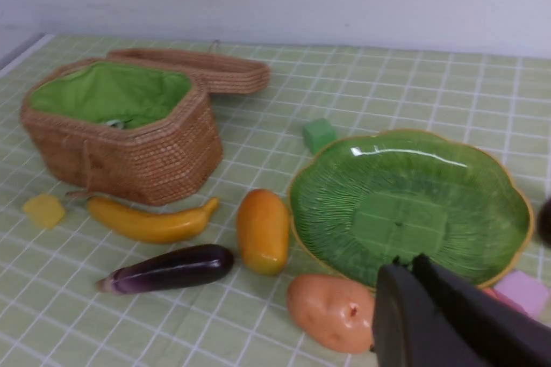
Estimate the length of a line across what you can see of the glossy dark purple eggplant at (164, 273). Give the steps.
Physical span: about 3.9 cm
Opposite edges: (161, 254), (168, 289)
Span in pixels = sqrt((168 - 161)^2 + (289 - 254)^2) = 36 px
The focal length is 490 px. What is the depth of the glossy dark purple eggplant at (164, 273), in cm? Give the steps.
Distance from the camera = focal length * physical span / span in pixels = 490 * 3.9 / 36 = 53.1 cm
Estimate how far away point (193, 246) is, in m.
0.608
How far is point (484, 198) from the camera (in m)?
0.559
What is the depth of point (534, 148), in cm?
61.6
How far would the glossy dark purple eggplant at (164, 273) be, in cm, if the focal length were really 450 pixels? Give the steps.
Distance from the camera = focal length * physical span / span in pixels = 450 * 3.9 / 36 = 48.8 cm
